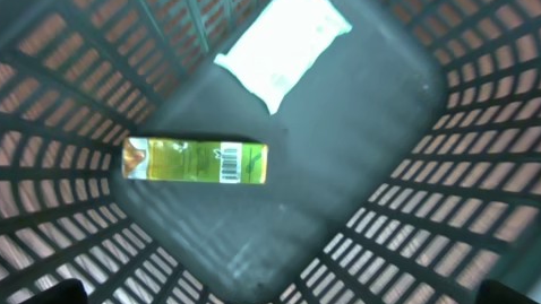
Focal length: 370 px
**What's the camera depth reading for pixel (57, 196)? (Unit: cm) Use a full sentence.**
Relative to the camera, pixel (57, 196) sits at a depth of 28.2 cm.

**How far back from the lens is pixel (397, 46)? (Unit: cm) Use a full sentence.**
From the viewpoint of this photo, pixel (397, 46) is 43.0 cm away.

**Pixel (230, 34) is how far from the camera? (Unit: cm) Use a full sentence.**
The distance between the camera and pixel (230, 34) comes out to 39.5 cm.

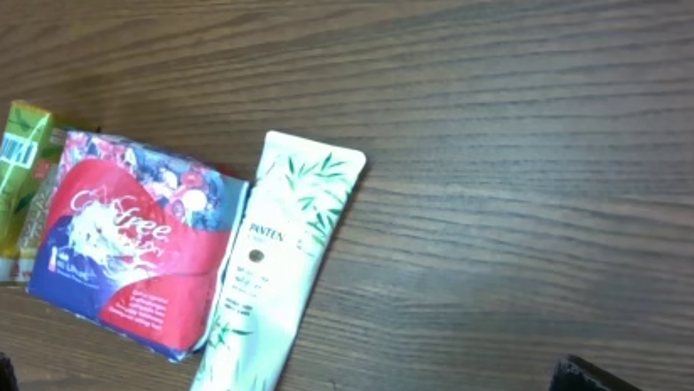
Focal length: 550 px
**What's the camera depth reading for pixel (4, 80)? (Unit: cm) Use a full sentence.**
Relative to the camera, pixel (4, 80) sits at a depth of 44.4 cm.

**How far back from the lens is pixel (509, 140)? (Unit: cm) Use a full sentence.**
From the viewpoint of this photo, pixel (509, 140) is 35.0 cm away.

**Pixel (479, 356) is how far from the camera? (Unit: cm) Use a full sentence.**
The distance between the camera and pixel (479, 356) comes out to 34.0 cm.

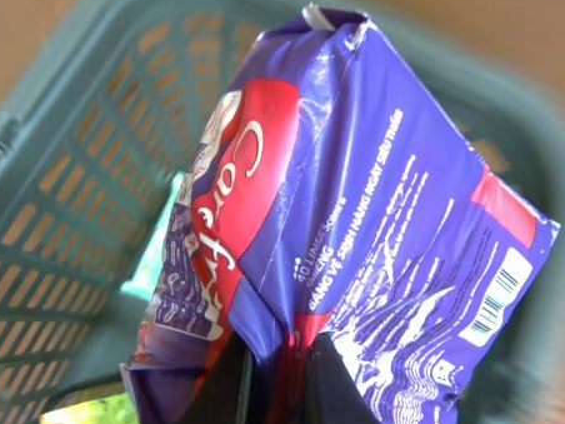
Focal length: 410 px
**What's the camera depth reading for pixel (49, 151)? (Unit: cm) Use a full sentence.**
Relative to the camera, pixel (49, 151) sits at a depth of 23.3 cm.

**How far back from the lens is pixel (94, 214)? (Unit: cm) Use a full sentence.**
From the viewpoint of this photo, pixel (94, 214) is 31.5 cm away.

**Pixel (231, 394) is how far from the camera? (Unit: cm) Use a full sentence.**
The distance between the camera and pixel (231, 394) comes out to 6.6 cm.

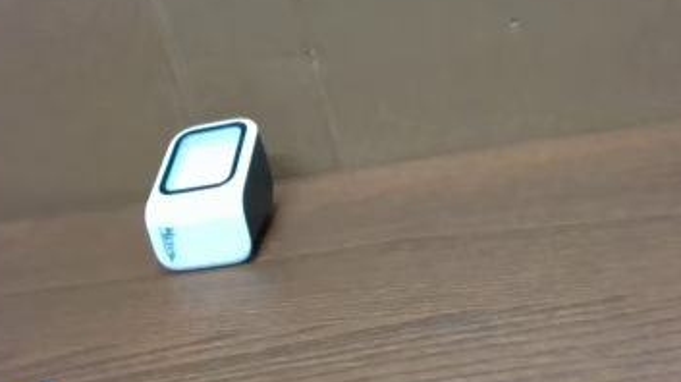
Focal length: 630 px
**What's the camera depth reading for pixel (180, 105)? (Unit: cm) Use a full sentence.**
Relative to the camera, pixel (180, 105) sits at a depth of 67.5 cm.

**How far back from the lens is pixel (423, 309)? (Unit: cm) Use a full sentence.**
From the viewpoint of this photo, pixel (423, 309) is 41.7 cm away.

**Pixel (564, 238) is how far from the camera? (Unit: cm) Use a full sentence.**
The distance between the camera and pixel (564, 238) comes out to 44.9 cm.

